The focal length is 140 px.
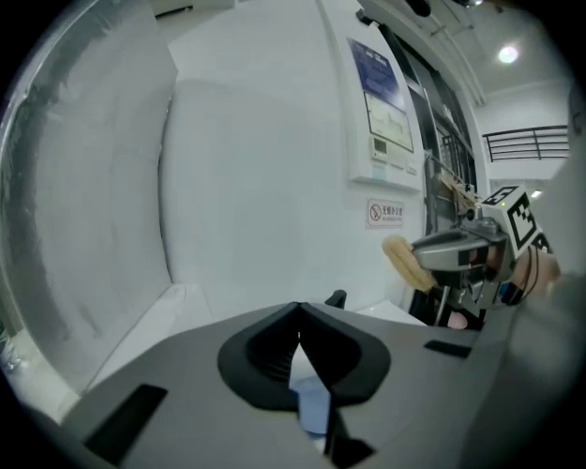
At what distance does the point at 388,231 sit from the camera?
0.551 meters

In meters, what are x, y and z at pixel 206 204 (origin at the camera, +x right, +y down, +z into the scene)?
(-0.238, -0.084, 0.351)

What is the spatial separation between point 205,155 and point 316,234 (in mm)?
408

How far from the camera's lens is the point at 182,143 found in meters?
0.302

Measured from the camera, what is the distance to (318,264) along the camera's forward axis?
1.536ft

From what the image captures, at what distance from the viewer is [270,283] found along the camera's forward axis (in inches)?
16.89

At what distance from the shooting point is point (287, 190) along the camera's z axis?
0.411 meters

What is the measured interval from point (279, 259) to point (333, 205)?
24.9 centimetres

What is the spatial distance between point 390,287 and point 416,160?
640mm

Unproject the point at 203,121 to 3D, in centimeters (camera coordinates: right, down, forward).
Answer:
(-26.1, -33.2, 30.8)

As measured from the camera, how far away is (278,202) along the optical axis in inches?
16.08

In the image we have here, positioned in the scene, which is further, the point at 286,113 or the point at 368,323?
the point at 286,113

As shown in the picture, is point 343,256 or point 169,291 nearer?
point 169,291

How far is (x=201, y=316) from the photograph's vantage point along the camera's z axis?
12.57 inches

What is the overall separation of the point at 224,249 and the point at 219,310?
199 millimetres

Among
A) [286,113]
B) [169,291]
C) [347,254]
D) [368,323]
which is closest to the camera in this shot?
[368,323]

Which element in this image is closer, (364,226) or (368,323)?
(368,323)

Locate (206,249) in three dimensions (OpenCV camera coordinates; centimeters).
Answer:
(-24.5, 4.4, 36.6)

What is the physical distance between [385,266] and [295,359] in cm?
52.5

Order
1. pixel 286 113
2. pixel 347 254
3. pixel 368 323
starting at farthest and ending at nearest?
pixel 347 254 > pixel 286 113 > pixel 368 323

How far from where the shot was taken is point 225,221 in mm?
372

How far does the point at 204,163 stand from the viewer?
0.333 m

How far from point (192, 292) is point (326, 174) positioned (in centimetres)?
53.7
